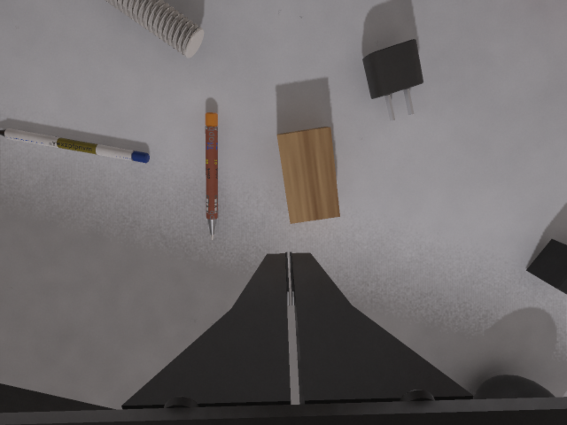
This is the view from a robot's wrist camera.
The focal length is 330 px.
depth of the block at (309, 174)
214 mm
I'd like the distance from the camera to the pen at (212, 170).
229 mm
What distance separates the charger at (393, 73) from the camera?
201 mm
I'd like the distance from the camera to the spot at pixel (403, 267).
261 mm
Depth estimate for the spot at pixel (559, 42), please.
218 mm
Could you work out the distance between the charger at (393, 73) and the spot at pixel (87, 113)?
206 mm
